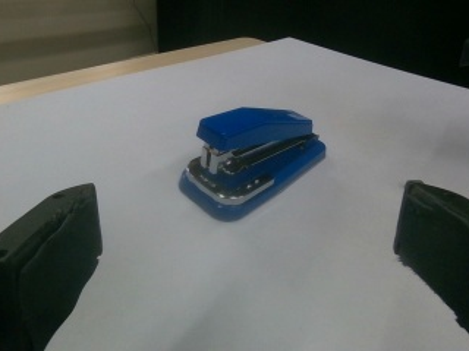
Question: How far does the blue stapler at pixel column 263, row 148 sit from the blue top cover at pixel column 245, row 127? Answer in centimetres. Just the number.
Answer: 4.1

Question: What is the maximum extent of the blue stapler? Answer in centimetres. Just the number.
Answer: 10.9

